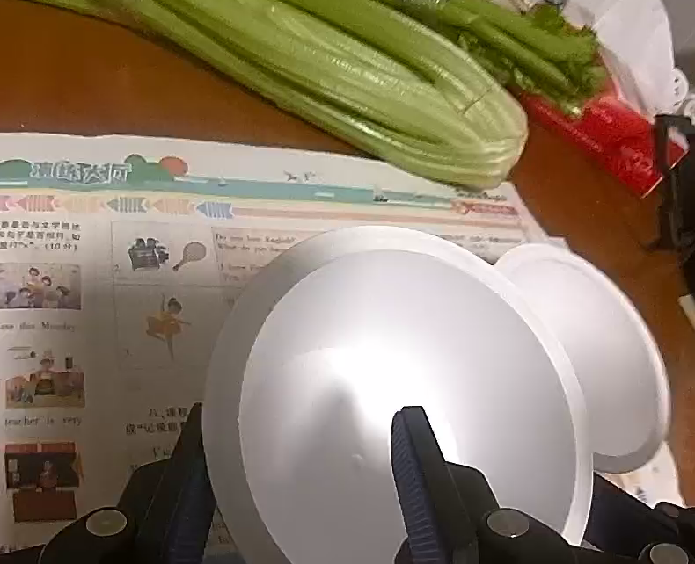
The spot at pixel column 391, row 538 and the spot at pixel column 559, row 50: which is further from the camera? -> The spot at pixel column 559, row 50 is further.
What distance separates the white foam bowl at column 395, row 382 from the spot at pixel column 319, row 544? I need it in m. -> Roughly 0.057 meters.
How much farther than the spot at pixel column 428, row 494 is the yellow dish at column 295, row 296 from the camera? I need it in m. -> I'd need a view that shows the yellow dish, and this one doesn't.
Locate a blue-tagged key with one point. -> No blue-tagged key in view, so I can't say.
